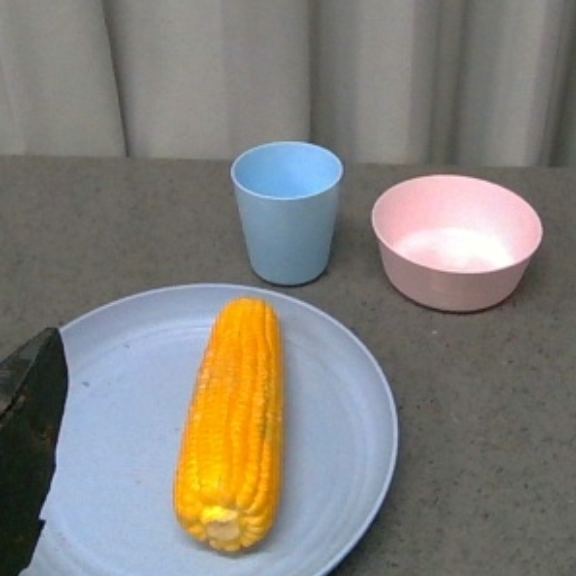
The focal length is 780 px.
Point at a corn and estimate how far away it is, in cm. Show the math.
Location: (231, 419)
Opposite edges: (186, 420), (284, 429)
Span in pixels = √((284 - 186)² + (429 - 420)²) = 98 px
Actual span ≈ 5.1 cm
Distance = focal length × actual span / span in pixels = 780 × 5.1 / 98 = 40.6 cm
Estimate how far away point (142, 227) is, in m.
0.622
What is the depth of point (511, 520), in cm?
39.3
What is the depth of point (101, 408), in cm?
45.3
